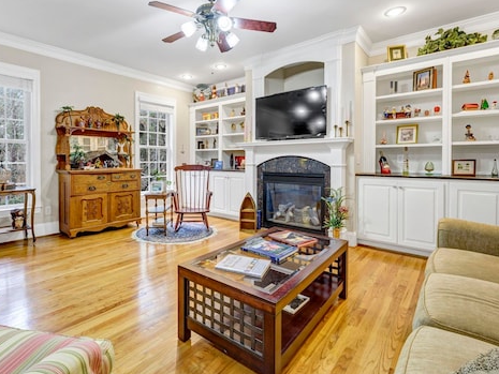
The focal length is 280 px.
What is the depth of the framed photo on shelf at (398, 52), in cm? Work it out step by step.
Edge pixels: (386, 53), (406, 53)
Real size ≈ 24.7 cm
Apparent size = 406 - 386 = 20 px
Depth = focal length × real size / apparent size = 280 × 24.7 / 20 = 345.8 cm
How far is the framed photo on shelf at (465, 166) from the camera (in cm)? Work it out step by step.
Edge pixels: (451, 167), (476, 167)
Real size ≈ 28.5 cm
Apparent size = 476 - 451 = 25 px
Depth = focal length × real size / apparent size = 280 × 28.5 / 25 = 319.2 cm
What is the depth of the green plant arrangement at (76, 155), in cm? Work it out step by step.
Edge pixels: (77, 144), (72, 168)
Real size ≈ 36.9 cm
Apparent size = √((77 - 72)² + (168 - 144)²) = 25 px
Depth = focal length × real size / apparent size = 280 × 36.9 / 25 = 413.3 cm
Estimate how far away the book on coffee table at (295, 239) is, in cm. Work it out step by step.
Edge pixels: (270, 233), (313, 245)
Real size ≈ 35.1 cm
Apparent size = √((313 - 270)² + (245 - 233)²) = 45 px
Depth = focal length × real size / apparent size = 280 × 35.1 / 45 = 218.4 cm
